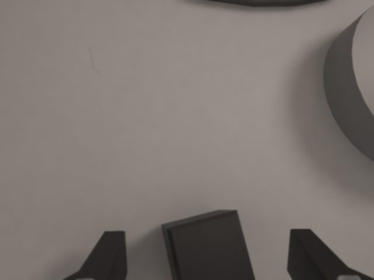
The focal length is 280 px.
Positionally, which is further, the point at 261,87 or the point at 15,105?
the point at 261,87

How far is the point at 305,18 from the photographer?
0.586ft

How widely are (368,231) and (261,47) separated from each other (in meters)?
0.120

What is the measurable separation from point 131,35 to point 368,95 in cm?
13.1

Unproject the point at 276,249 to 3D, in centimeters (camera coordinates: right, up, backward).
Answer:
(4.5, -5.5, -13.9)

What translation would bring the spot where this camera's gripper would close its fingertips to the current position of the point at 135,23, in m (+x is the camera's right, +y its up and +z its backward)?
(-0.038, 0.114, -0.038)

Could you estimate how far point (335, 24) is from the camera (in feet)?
0.595

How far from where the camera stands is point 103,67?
0.147m

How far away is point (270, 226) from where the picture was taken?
14.1cm

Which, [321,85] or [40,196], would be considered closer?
[40,196]

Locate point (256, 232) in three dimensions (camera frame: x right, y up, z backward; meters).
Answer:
(0.035, -0.047, -0.139)

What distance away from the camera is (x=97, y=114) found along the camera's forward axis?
140 mm

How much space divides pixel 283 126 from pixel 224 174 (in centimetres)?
4.5

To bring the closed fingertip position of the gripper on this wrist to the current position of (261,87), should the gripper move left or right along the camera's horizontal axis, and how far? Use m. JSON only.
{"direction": "right", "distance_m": 0.034}

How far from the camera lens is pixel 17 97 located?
13.5cm

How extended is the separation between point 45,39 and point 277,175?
14.3 centimetres

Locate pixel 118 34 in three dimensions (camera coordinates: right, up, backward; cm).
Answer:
(-3.8, 5.9, -15.3)

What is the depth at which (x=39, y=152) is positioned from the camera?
131 millimetres

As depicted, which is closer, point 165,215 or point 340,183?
point 165,215

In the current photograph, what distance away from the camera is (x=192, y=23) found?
163mm

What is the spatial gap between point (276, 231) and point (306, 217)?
0.019 metres

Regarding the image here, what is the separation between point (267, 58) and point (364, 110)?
0.196 feet

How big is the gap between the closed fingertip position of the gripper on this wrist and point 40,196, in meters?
0.079

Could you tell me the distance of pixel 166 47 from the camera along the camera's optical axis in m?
0.156
